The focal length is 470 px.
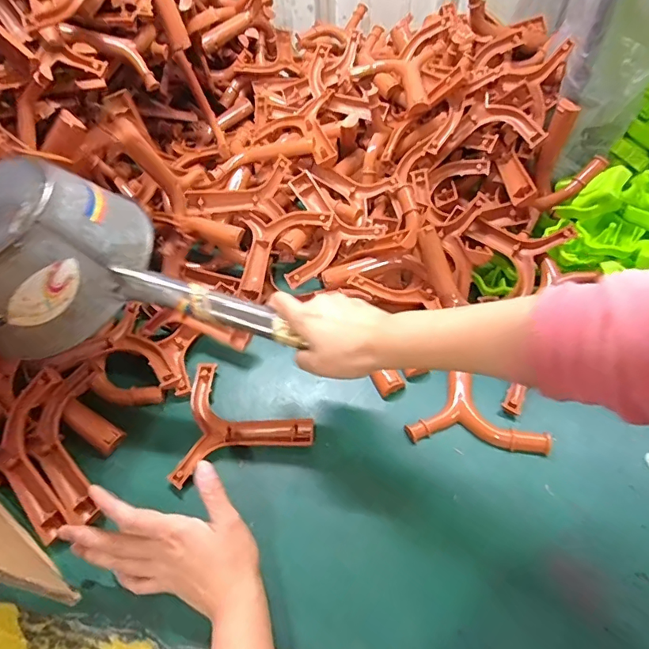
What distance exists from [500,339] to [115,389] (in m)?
0.409

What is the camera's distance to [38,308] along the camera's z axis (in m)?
0.401

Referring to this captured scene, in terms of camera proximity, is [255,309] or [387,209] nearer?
[255,309]

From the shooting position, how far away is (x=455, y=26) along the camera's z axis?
0.659 m

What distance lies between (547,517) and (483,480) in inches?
2.39

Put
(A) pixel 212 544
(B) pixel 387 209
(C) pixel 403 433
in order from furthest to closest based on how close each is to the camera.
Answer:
(B) pixel 387 209, (C) pixel 403 433, (A) pixel 212 544

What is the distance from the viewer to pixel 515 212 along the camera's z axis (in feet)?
1.906

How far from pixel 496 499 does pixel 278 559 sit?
207 mm

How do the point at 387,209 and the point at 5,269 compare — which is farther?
the point at 387,209

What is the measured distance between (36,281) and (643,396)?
452 millimetres

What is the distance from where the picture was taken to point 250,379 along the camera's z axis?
0.542 m

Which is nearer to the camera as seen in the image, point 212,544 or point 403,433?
point 212,544

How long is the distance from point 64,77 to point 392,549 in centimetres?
65.0

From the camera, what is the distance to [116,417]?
0.507 m

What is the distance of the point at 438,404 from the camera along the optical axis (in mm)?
500

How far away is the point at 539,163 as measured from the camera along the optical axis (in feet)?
2.009

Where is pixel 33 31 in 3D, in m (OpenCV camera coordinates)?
(-0.333, -0.336, 0.543)

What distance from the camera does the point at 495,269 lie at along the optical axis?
23.43 inches

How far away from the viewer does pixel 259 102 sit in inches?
27.33

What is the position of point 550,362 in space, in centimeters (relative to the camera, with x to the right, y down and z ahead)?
(14.6, 2.4, 30.7)

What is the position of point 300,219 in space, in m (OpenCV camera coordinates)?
(-0.030, -0.130, 0.590)

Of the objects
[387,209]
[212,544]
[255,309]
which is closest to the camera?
[212,544]

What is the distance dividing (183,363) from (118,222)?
174mm
